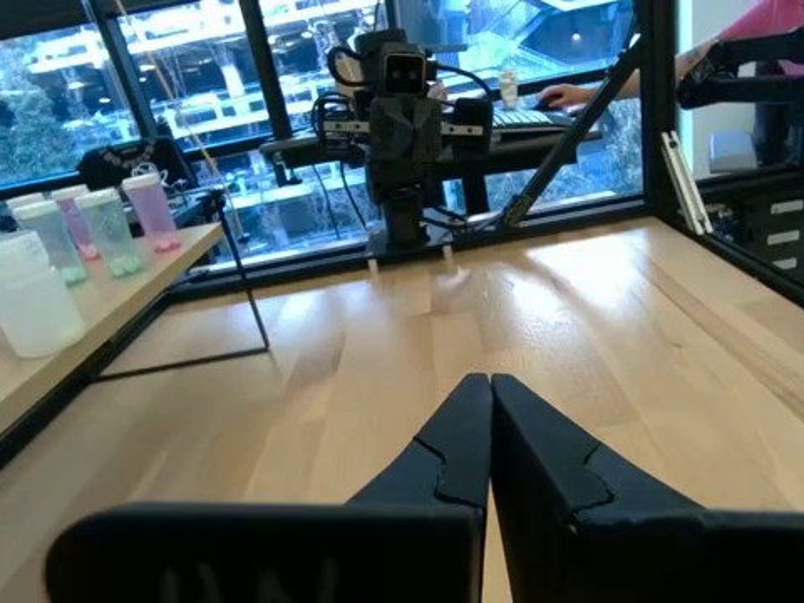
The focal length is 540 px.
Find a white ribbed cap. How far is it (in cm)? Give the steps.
Pixel: (5, 257)
Opposite edges: (1, 237), (12, 277)
Size in the image = √((12 - 1)² + (277 - 237)²) = 41 px
Real size ≈ 2.1 cm
Distance = focal length × real size / size in the image = 540 × 2.1 / 41 = 27.7 cm
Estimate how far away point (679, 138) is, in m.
0.756
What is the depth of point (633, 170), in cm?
85.9
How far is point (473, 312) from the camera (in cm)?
58.3
